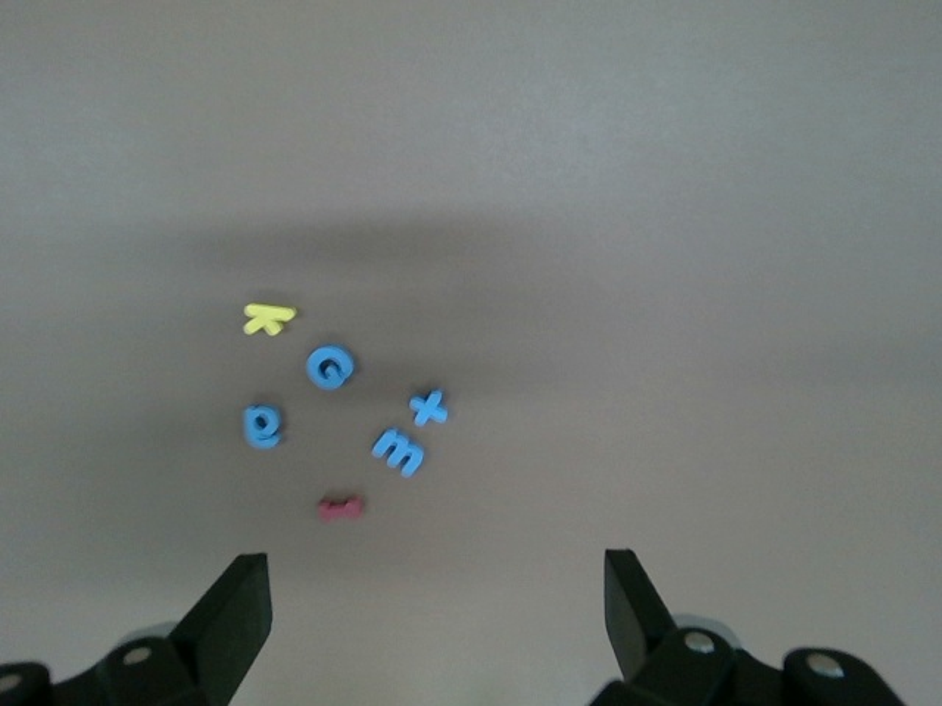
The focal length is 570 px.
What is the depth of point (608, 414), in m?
0.436
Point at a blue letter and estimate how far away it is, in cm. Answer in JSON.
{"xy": [393, 440], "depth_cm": 43.6}
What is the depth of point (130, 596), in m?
0.490
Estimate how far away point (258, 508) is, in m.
0.462
